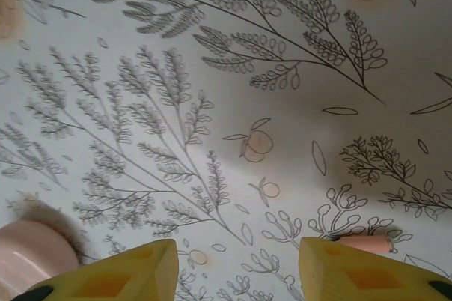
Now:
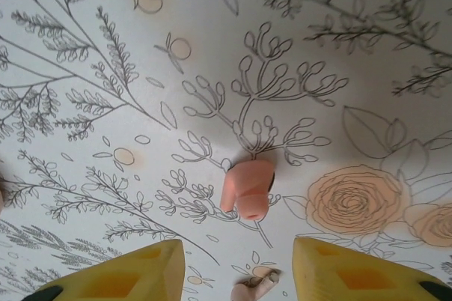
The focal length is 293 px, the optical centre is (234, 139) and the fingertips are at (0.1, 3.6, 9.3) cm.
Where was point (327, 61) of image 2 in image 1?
[395, 219]
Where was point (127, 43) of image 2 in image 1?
[227, 178]
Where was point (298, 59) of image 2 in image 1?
[370, 214]
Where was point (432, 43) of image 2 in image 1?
out of view
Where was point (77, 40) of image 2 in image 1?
[185, 169]
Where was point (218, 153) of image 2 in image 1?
[284, 269]
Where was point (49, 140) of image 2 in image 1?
[135, 232]
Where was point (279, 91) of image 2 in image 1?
[349, 233]
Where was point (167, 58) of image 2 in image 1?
[257, 194]
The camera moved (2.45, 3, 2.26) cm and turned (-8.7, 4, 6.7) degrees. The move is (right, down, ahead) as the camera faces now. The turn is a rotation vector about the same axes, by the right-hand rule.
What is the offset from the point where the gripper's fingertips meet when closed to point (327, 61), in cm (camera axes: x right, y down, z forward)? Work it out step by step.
Same point in image 1: (395, 219)
Lens distortion: small
With the camera's turn undone = (395, 219) rotated by (8.7, -4, -6.7) degrees = (371, 154)
Disparity in y = 154 - 61 = 93 px
Pixels from centre = 154 - 139 = 15 px
Depth = (focal length · move down - pixels from centre · move ahead) / disparity = (293 · 3 - 15 · 2.26) / 93 = (879 - 33.9) / 93 = 845.1 / 93 = 9.1 cm
Right of the camera = (x - centre x) · depth / focal length = (327 - 234) · 9.1 / 293 = 2.9 cm
Down from the camera = (y - centre y) · depth / focal length = (61 - 139) · 9.1 / 293 = -2.4 cm
From the fingertips = (right, down, depth) - fingertips = (2.9, -2.4, 9.1) - (0.1, 3.6, 9.3) = (2.8, -6.0, -0.2) cm
Between the fingers? no
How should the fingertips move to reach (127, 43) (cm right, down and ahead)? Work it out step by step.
Same point in image 1: (227, 178)
Lens distortion: small
With the camera's turn undone = (227, 178) rotated by (8.7, -4, -6.7) degrees = (209, 135)
Disparity in y = 135 - 43 = 92 px
Pixels from centre = 135 - 139 = -4 px
Depth = (focal length · move down - pixels from centre · move ahead) / disparity = (293 · 3 - (-4) · 2.26) / 92 = (879 - (-9.04)) / 92 = 888.04 / 92 = 9.7 cm
Right of the camera = (x - centre x) · depth / focal length = (127 - 234) · 9.7 / 293 = -3.5 cm
Down from the camera = (y - centre y) · depth / focal length = (43 - 139) · 9.7 / 293 = -3.2 cm
From the fingertips = (right, down, depth) - fingertips = (-3.5, -3.2, 9.7) - (0.1, 3.6, 9.3) = (-3.6, -6.8, 0.4) cm
Between the fingers? no
